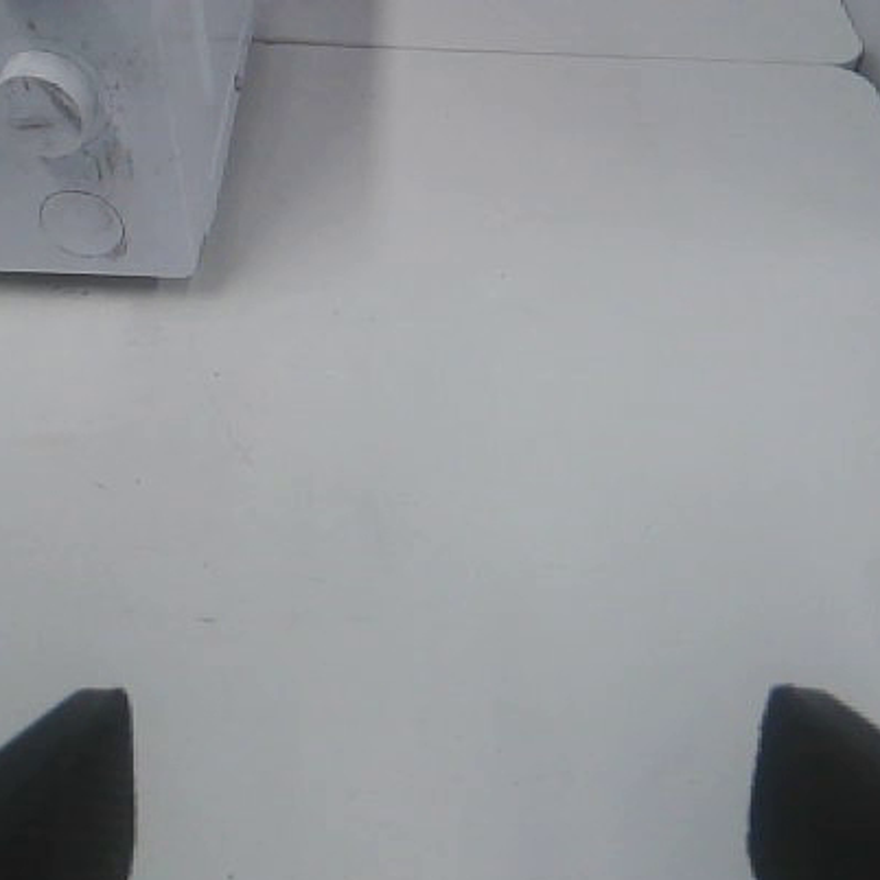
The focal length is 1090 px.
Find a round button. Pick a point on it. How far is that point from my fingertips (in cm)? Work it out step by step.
Where the fingertips would meet: pixel (449, 767), depth ~ 12.0 cm
Round button: pixel (82, 220), depth ~ 48.6 cm
Ahead = object depth - fingertip depth = 48.6 - 12.0 = 36.6 cm
Right of the fingertips ~ -16.2 cm
Down from the fingertips ~ -14.8 cm
Straight-line distance = sqrt(ahead**2 + right**2 + down**2) = sqrt(36.6**2 + (-16.2)**2 + (-14.8)**2) = 42.7 cm
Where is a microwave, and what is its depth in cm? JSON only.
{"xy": [47, 136], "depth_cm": 43.6}
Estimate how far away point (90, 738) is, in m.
0.103
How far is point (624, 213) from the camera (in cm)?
59.2
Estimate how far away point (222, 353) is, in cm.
50.5
